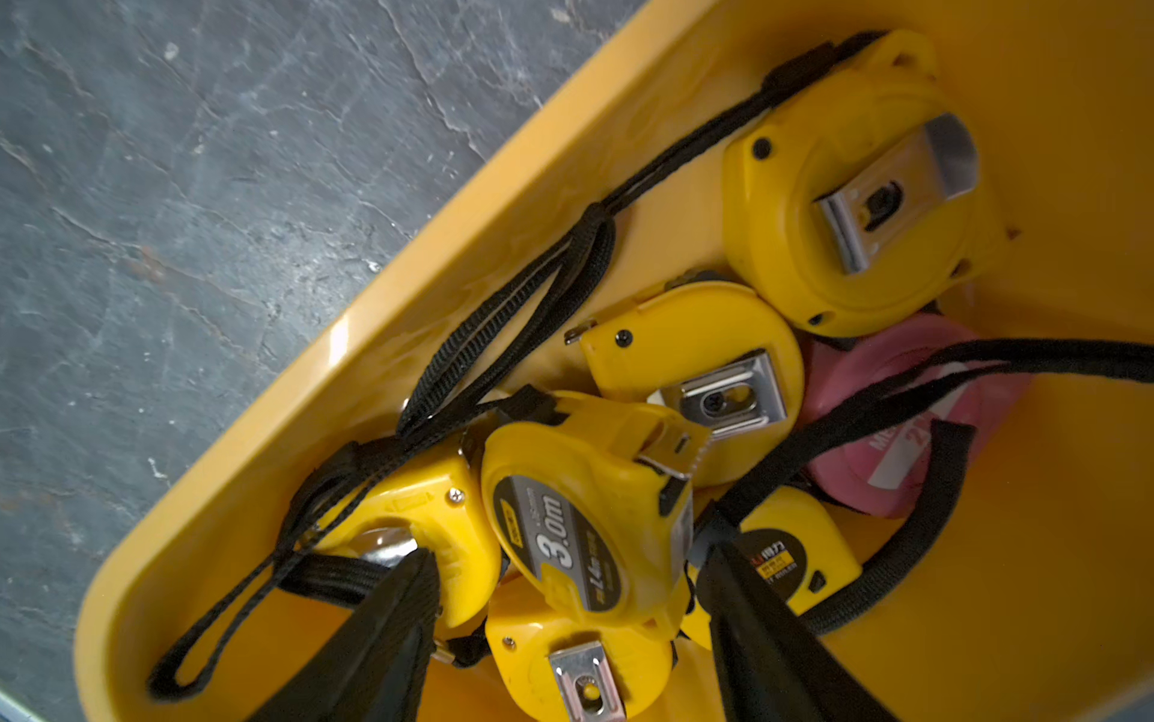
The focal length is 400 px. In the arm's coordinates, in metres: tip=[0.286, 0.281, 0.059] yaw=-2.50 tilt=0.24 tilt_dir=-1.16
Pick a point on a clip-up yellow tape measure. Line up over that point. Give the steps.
Clip-up yellow tape measure: pixel (586, 475)
Where the gripper would land: (570, 569)
Offset right in the image ≈ 0.004 m
Offset up in the image ≈ 0.026 m
Image right, in the arm's axes = (cos(yaw), sin(yaw)) = (cos(-2.50), sin(-2.50)) = (-0.801, -0.598)
Image up, in the arm's axes = (-sin(yaw), cos(yaw)) = (0.598, -0.801)
Move = offset right × image right + offset up × image up = 0.004 × (-0.801, -0.598) + 0.026 × (0.598, -0.801) = (0.012, -0.023) m
New position = tip + move = (0.286, 0.281) + (0.012, -0.023) = (0.298, 0.258) m
Length of the move = √(0.012² + (-0.023)²) = 0.026 m
Lined up already (within 0.02 m)? 0.026 ≥ 0.02, so no
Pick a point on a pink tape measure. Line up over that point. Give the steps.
Pink tape measure: pixel (871, 475)
Where the gripper would land: (570, 569)
Offset right in the image ≈ 0.091 m
Offset up in the image ≈ 0.011 m
Image right, in the arm's axes = (cos(yaw), sin(yaw)) = (cos(-2.50), sin(-2.50)) = (-0.801, -0.598)
Image up, in the arm's axes = (-sin(yaw), cos(yaw)) = (0.598, -0.801)
Move = offset right × image right + offset up × image up = 0.091 × (-0.801, -0.598) + 0.011 × (0.598, -0.801) = (-0.066, -0.063) m
New position = tip + move = (0.286, 0.281) + (-0.066, -0.063) = (0.220, 0.218) m
Length of the move = √((-0.066)² + (-0.063)²) = 0.091 m
Lined up already (within 0.02 m)? 0.091 ≥ 0.02, so no
